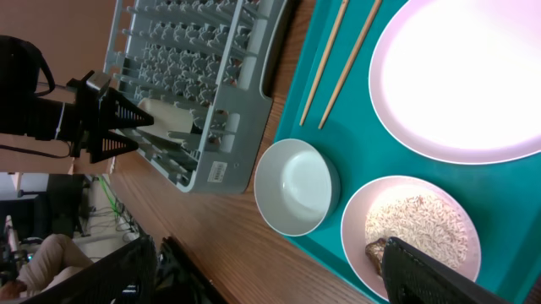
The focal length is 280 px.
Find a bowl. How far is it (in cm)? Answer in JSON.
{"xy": [297, 181], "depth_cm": 38.5}
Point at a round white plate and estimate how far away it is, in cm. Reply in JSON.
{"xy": [455, 76], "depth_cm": 26.7}
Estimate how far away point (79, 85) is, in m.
0.402
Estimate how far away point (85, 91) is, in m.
0.394
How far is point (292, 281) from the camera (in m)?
0.388
